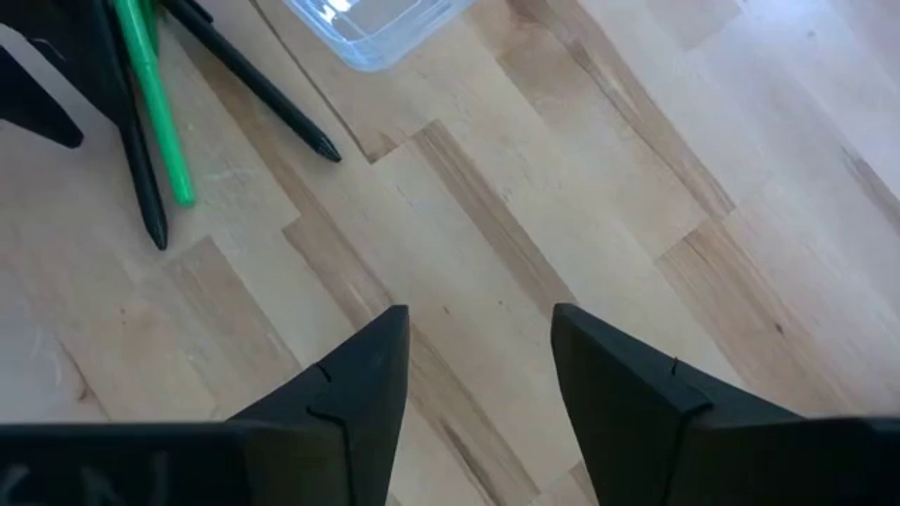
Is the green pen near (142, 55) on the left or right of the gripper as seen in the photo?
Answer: left
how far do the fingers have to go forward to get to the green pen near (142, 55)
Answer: approx. 6.1 inches
